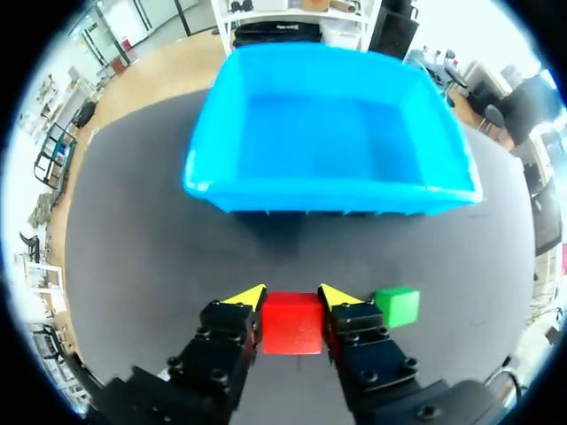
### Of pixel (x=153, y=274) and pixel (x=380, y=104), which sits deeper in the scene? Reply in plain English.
Of pixel (x=153, y=274) and pixel (x=380, y=104), the camera is farther from pixel (x=380, y=104).

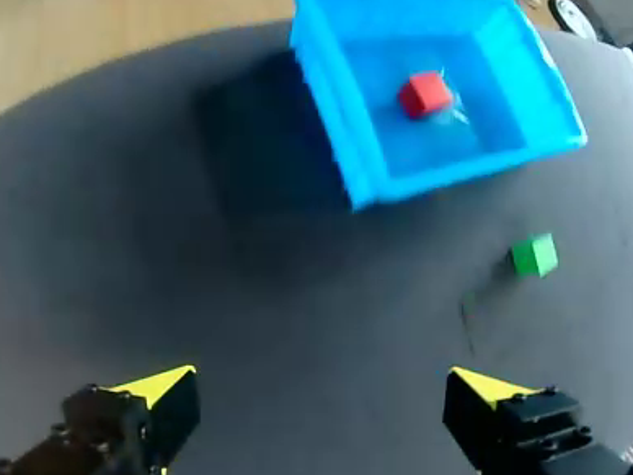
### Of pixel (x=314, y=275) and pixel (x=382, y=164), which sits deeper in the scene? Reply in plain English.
Of pixel (x=314, y=275) and pixel (x=382, y=164), the camera is farther from pixel (x=314, y=275).

